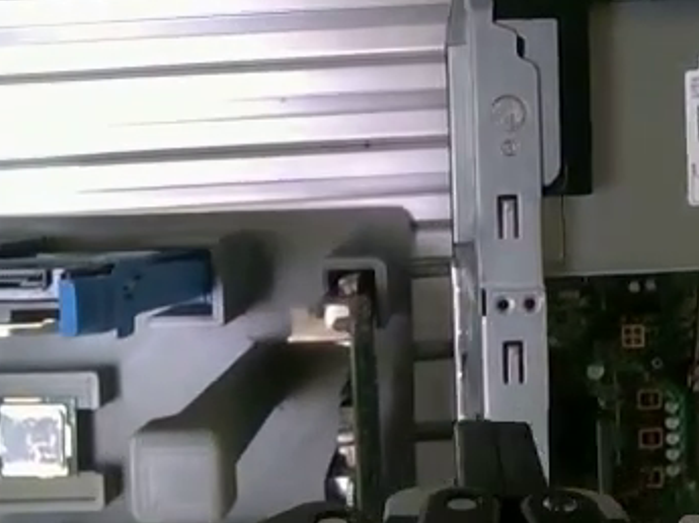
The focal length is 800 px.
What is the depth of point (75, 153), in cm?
37.5
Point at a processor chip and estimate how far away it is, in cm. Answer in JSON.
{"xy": [33, 426], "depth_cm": 36.1}
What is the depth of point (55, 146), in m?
0.375
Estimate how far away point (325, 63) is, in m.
0.375
